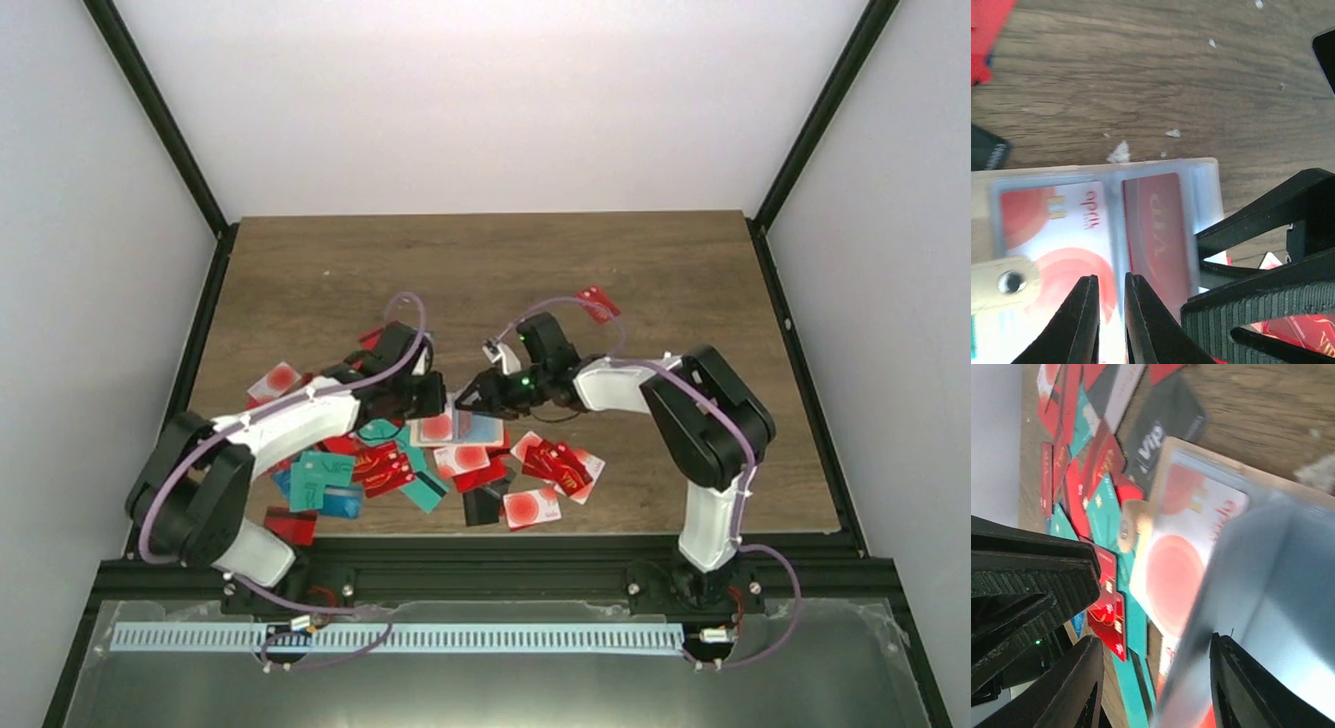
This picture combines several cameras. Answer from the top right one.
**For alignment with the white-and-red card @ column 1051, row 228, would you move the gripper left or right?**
left

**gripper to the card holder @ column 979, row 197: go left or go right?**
left

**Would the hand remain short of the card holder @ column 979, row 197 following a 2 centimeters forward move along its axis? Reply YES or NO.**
YES.

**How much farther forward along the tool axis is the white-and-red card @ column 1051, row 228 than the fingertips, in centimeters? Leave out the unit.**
5.2

